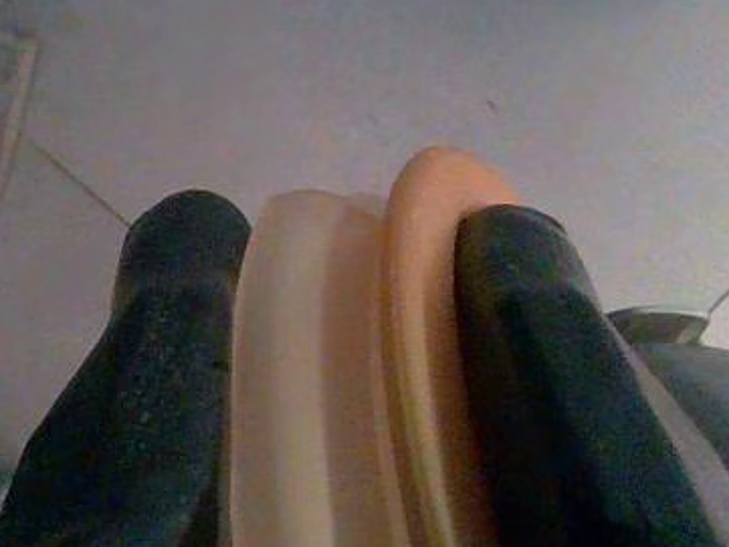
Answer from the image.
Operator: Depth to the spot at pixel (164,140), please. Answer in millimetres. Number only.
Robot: 653
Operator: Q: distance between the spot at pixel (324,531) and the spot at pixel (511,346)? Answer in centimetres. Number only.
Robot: 2.2
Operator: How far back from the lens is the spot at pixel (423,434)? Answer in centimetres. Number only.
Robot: 7.3
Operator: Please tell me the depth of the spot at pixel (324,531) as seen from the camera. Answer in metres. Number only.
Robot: 0.070
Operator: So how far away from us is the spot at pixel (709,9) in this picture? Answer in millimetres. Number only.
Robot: 610
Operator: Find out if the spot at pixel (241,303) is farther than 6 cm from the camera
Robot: yes
